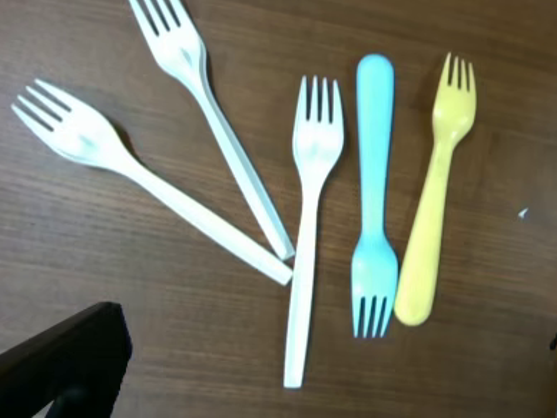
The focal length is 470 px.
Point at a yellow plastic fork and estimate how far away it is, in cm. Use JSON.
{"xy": [456, 98], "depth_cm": 27.0}
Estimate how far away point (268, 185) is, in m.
0.256
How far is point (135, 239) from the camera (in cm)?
23.9
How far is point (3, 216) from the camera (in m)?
0.230
